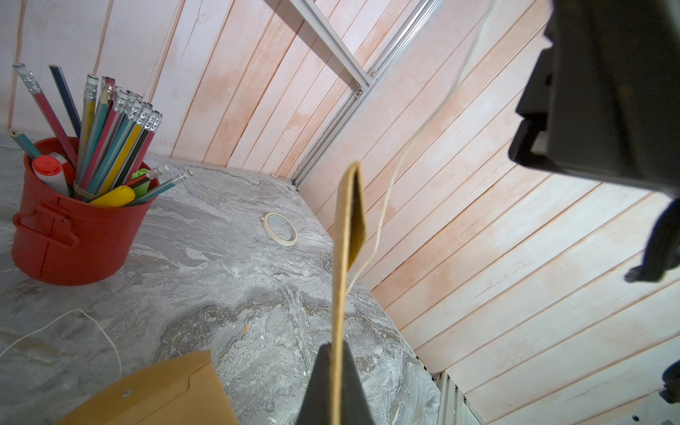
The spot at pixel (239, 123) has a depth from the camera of 567 mm.
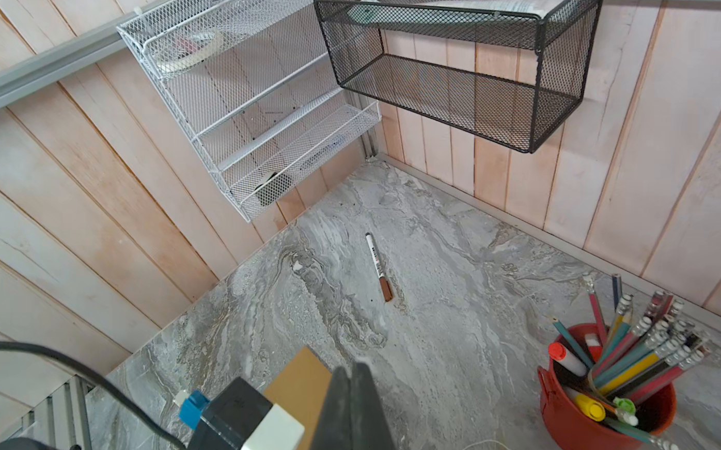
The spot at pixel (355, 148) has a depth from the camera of 809 mm.
